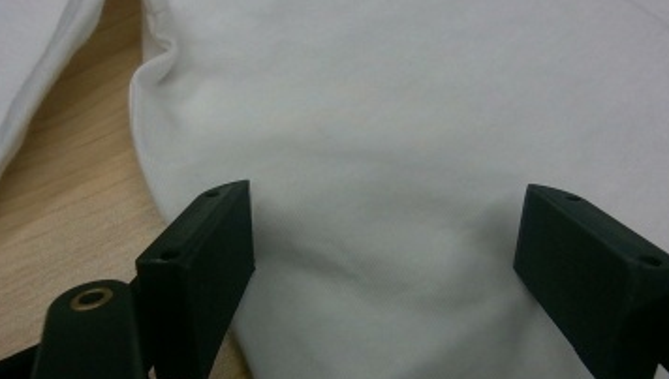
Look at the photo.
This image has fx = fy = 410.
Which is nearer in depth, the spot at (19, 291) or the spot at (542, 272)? the spot at (542, 272)
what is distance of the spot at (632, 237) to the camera 0.068 meters
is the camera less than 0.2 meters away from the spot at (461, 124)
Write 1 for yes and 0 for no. 1
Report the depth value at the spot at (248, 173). 0.115 meters
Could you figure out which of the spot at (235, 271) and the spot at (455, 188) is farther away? the spot at (455, 188)
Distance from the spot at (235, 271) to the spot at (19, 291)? 0.065 meters
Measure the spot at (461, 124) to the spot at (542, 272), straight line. 0.056 meters
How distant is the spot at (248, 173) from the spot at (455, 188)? 0.058 meters
